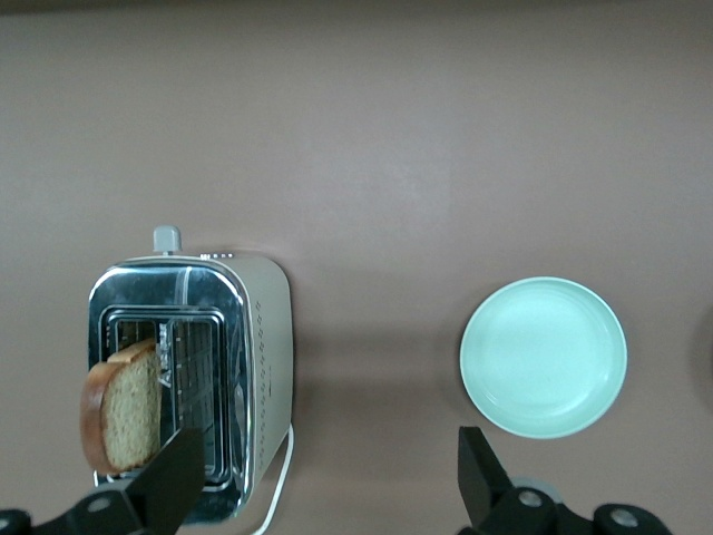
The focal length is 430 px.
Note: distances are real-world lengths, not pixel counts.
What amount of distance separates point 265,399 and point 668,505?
52.7 centimetres

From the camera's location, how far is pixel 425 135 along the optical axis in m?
0.535

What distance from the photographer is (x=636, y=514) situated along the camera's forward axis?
94 mm

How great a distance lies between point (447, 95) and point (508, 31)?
0.105 meters

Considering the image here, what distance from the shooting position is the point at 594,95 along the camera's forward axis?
519 millimetres

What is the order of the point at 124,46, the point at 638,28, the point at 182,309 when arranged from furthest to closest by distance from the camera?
1. the point at 124,46
2. the point at 638,28
3. the point at 182,309

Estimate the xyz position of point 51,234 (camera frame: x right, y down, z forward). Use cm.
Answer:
(-41.4, -5.0, 57.4)

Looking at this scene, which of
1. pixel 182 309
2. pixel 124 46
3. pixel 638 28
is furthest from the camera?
pixel 124 46

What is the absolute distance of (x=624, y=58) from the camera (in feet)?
1.686

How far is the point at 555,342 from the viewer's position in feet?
1.755

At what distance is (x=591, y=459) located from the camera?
0.547 m

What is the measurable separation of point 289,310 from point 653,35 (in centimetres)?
54.8

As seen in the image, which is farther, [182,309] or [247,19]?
[247,19]

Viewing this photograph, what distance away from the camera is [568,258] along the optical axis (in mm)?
533

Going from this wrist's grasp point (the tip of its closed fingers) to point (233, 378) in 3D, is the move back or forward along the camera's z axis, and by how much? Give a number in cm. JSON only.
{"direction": "forward", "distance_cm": 21.9}

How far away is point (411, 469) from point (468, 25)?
1.855 feet

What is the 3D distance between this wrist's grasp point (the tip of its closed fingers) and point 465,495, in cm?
5.2

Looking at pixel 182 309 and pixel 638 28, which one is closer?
pixel 182 309

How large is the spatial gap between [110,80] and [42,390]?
1.407 feet

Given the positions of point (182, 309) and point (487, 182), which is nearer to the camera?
point (182, 309)

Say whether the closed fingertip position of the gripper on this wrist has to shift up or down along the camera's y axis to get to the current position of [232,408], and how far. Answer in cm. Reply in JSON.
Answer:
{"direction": "down", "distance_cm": 6.0}

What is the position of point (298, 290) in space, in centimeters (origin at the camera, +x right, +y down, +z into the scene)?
(-8.0, 2.3, 55.6)

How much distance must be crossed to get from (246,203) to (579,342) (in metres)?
0.454

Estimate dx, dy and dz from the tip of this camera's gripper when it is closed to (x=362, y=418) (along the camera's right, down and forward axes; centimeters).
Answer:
(1.4, 12.8, 39.8)

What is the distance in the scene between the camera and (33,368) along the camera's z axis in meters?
0.589

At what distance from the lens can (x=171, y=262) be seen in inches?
15.00

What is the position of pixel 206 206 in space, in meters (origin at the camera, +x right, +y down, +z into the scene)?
(-0.199, -0.085, 0.558)
